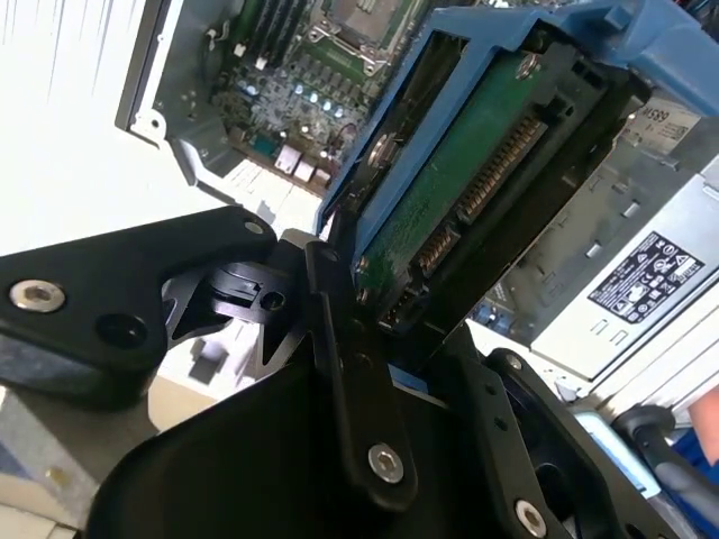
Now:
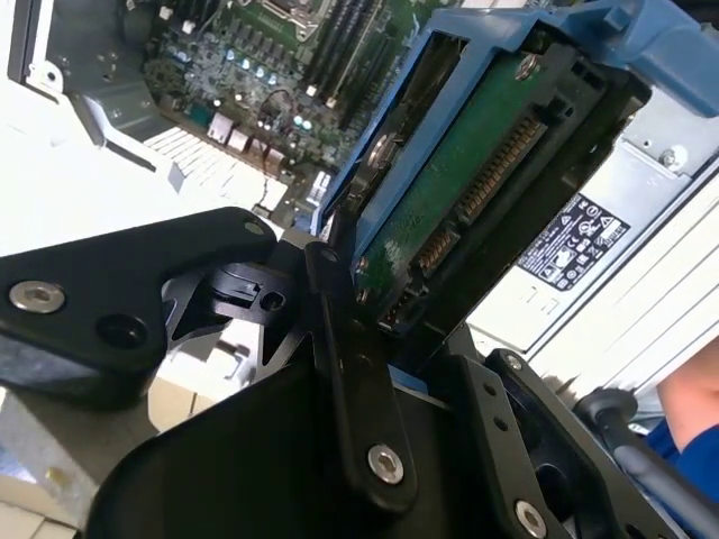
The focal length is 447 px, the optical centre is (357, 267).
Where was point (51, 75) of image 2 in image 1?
[154, 123]
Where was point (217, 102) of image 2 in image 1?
[283, 134]
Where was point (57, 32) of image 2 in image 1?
[162, 81]
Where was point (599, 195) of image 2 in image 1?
[676, 235]
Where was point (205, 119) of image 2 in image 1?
[269, 149]
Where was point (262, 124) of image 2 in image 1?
[325, 154]
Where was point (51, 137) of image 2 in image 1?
[147, 179]
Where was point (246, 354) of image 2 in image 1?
hidden
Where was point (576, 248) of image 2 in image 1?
[650, 284]
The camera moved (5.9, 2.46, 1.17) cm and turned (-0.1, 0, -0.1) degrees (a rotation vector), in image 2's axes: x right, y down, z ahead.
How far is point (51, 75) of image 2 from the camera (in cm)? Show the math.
Match in image 1: (154, 123)
Lens distortion: small
Corrected for the turn = (154, 123) rotated by (0.1, 0, 0.1) degrees = (154, 122)
Parallax in x = 154 - 51 = 103 px
Pixels from centre = 154 - 357 = -203 px
Depth = (focal length * move right - pixels from centre * move ahead) / parallax = (447 * 5.9 - (-203) * 1.17) / 103 = (2637.3 - (-237.51)) / 103 = 2874.81 / 103 = 27.9 cm
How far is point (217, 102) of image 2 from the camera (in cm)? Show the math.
Match in image 1: (283, 134)
Lens distortion: small
Corrected for the turn = (283, 134) rotated by (0.1, 0, 0.1) degrees = (283, 133)
Parallax in x = 283 - 217 = 66 px
Pixels from centre = 283 - 357 = -74 px
Depth = (focal length * move right - pixels from centre * move ahead) / parallax = (447 * 5.9 - (-74) * 1.17) / 66 = (2637.3 - (-86.58)) / 66 = 2723.88 / 66 = 41.3 cm
